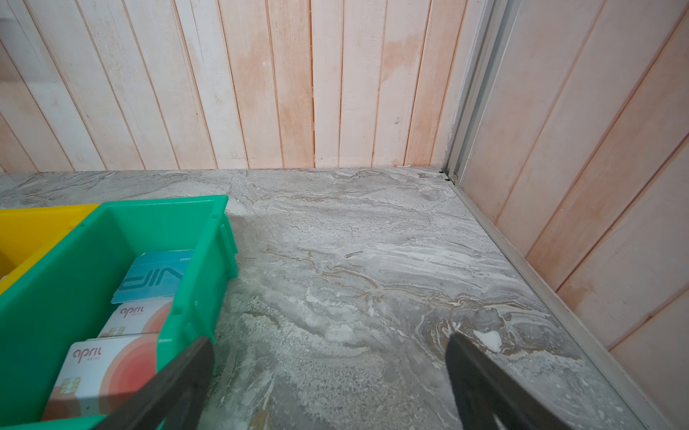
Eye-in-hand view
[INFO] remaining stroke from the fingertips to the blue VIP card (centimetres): 11.6
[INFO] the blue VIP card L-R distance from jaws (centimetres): left by 16.4
